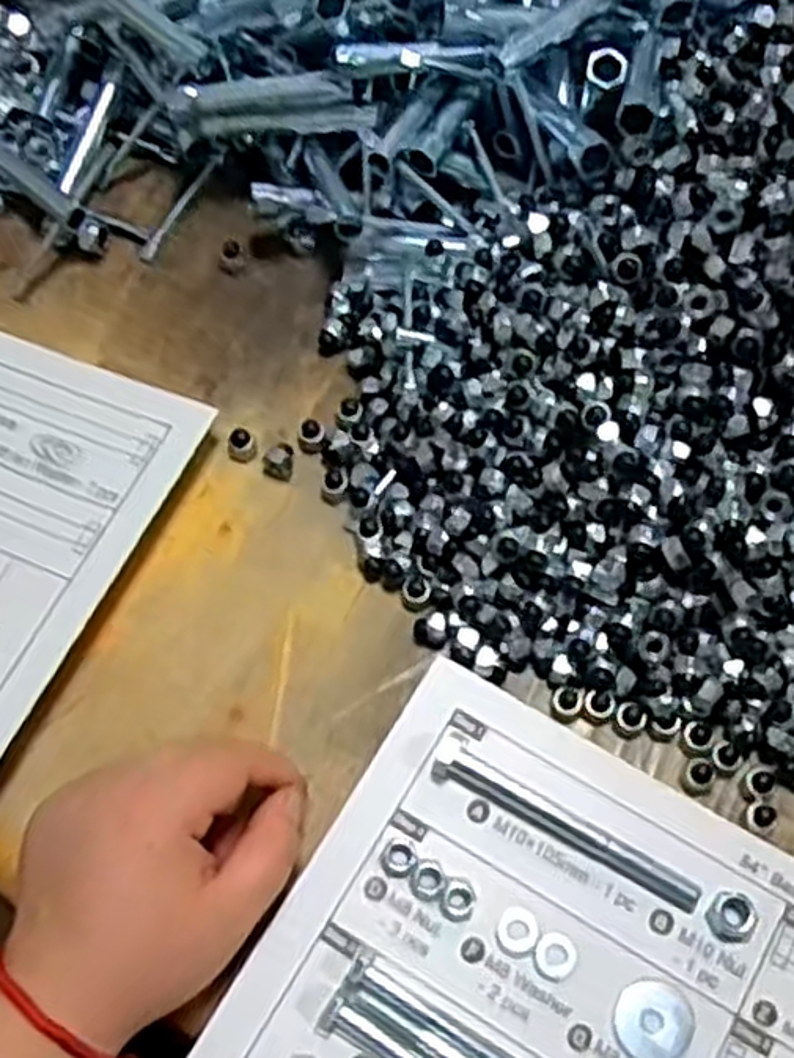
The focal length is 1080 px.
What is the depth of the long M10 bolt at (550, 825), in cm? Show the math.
Edges: (435, 762), (698, 902)
Actual span: about 11.6 cm
Apparent span = sqrt((698 - 435)^2 + (902 - 762)^2) = 298 px
Depth = focal length * actual span / apparent span = 1080 * 11.6 / 298 = 42.0 cm
